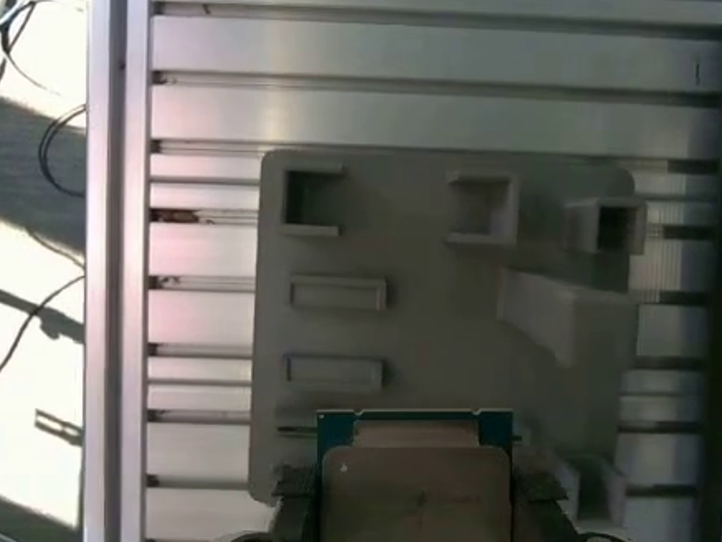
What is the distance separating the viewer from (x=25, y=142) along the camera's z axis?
1178 mm

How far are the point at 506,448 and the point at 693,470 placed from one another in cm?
31.5

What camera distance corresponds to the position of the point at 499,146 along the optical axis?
0.38 m

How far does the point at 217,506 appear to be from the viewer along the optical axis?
15.62 inches

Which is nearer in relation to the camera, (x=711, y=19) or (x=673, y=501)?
(x=711, y=19)

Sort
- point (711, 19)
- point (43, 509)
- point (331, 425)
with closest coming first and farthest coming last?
1. point (331, 425)
2. point (711, 19)
3. point (43, 509)

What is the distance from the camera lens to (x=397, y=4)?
0.37 metres

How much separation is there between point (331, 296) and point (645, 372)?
196mm

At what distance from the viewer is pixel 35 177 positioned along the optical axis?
1184 mm

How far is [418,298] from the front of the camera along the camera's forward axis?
37.9 centimetres

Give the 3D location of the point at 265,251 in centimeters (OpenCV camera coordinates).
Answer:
(-5.5, -1.1, 37.6)

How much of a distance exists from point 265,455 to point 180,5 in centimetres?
26.5

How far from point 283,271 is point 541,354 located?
15.8 centimetres

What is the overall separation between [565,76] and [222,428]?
290 mm

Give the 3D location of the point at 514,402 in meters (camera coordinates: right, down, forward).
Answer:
(0.091, 0.077, 0.386)

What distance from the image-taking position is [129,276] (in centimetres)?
38.3

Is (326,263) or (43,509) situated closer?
(326,263)

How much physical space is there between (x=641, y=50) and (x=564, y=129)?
66mm

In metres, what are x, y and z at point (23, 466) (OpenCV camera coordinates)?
(-0.628, 0.365, 1.239)

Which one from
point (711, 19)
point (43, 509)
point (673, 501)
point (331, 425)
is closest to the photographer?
point (331, 425)

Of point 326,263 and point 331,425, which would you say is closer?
point 331,425

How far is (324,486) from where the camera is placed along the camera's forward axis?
143mm

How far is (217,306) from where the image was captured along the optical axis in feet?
1.26
